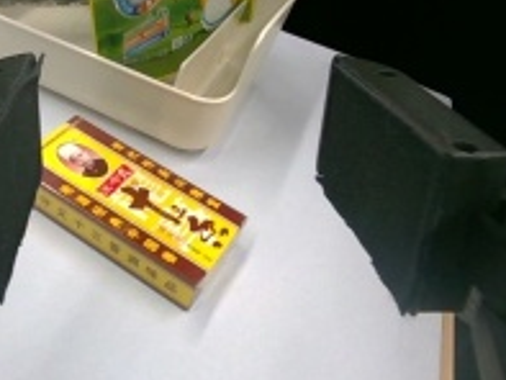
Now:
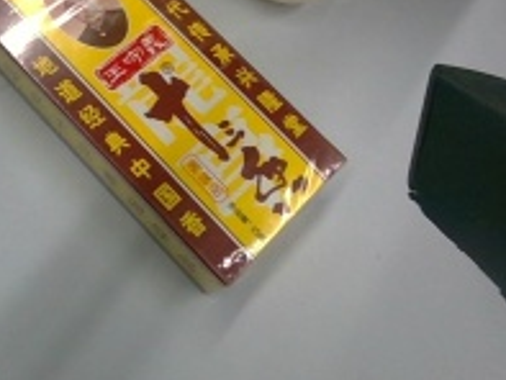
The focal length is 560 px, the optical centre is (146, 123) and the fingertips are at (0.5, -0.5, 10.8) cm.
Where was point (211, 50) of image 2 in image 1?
[157, 172]
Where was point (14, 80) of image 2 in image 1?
[44, 208]
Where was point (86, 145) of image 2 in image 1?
[97, 229]
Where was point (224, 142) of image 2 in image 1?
[176, 215]
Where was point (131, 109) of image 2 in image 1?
[120, 205]
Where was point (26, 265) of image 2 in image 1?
[71, 310]
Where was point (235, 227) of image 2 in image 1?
[193, 256]
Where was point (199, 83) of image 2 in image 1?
[154, 188]
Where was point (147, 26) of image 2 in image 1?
[119, 165]
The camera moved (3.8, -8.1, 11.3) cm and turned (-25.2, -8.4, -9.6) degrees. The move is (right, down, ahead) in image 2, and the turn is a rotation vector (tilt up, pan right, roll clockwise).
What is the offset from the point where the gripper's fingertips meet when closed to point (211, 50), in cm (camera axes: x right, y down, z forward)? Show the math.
In image 1: (157, 172)
Lens distortion: small
Without the rotation = (157, 172) rotated by (25.2, 8.4, 9.6) degrees = (257, -75)
Parallax in y = -75 - 50 = -125 px
Pixels from centre = -75 - 123 = -198 px
Depth = (focal length * move down - pixels from centre * move ahead) / parallax = (560 * (-8.1) - (-198) * 11.3) / (-125) = (-4536 - (-2237.4)) / (-125) = -2298.6 / (-125) = 18.4 cm
Right of the camera = (x - centre x) * depth / focal length = (211 - 146) * 18.4 / 560 = 2.1 cm
Down from the camera = (y - centre y) * depth / focal length = (50 - 123) * 18.4 / 560 = -2.4 cm
From the fingertips = (right, down, depth) - fingertips = (2.1, -2.4, 18.4) - (0.5, -0.5, 10.8) = (1.6, -1.9, 7.6) cm
If I closed now, would that point be between the fingertips? no
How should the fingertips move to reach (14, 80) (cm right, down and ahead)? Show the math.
In image 1: (44, 208)
Lens distortion: small
Without the rotation = (44, 208) rotated by (25.2, 8.4, 9.6) degrees = (134, -54)
Parallax in y = -54 - 80 = -134 px
Pixels from centre = -54 - 123 = -177 px
Depth = (focal length * move down - pixels from centre * move ahead) / parallax = (560 * (-8.1) - (-177) * 11.3) / (-134) = (-4536 - (-2000.1)) / (-134) = -2535.9 / (-134) = 18.9 cm
Right of the camera = (x - centre x) * depth / focal length = (14 - 146) * 18.9 / 560 = -4.5 cm
Down from the camera = (y - centre y) * depth / focal length = (80 - 123) * 18.9 / 560 = -1.5 cm
From the fingertips = (right, down, depth) - fingertips = (-4.5, -1.5, 18.9) - (0.5, -0.5, 10.8) = (-5.0, -1.0, 8.1) cm
If I closed now, would that point be between the fingertips? no
